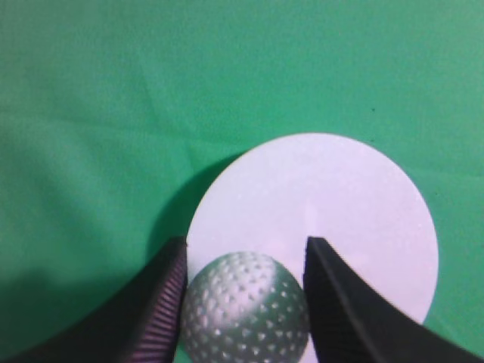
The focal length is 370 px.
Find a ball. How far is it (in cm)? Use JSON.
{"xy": [244, 309], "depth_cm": 10.4}
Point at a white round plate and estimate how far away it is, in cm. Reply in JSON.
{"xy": [301, 185], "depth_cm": 17.7}
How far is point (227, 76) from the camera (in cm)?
19.3
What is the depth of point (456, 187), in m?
0.181
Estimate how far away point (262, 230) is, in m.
0.177
